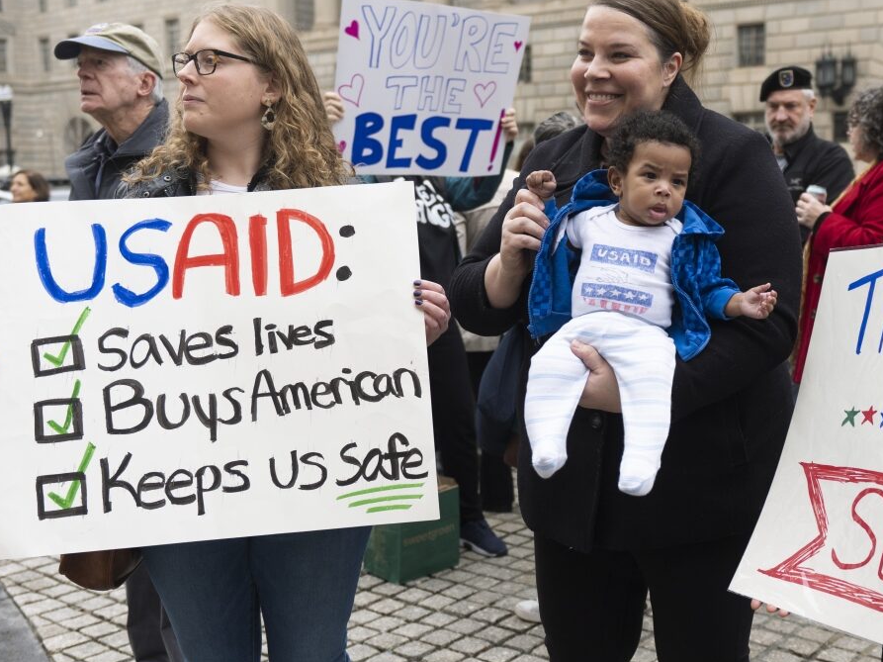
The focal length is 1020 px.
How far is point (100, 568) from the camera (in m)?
2.250
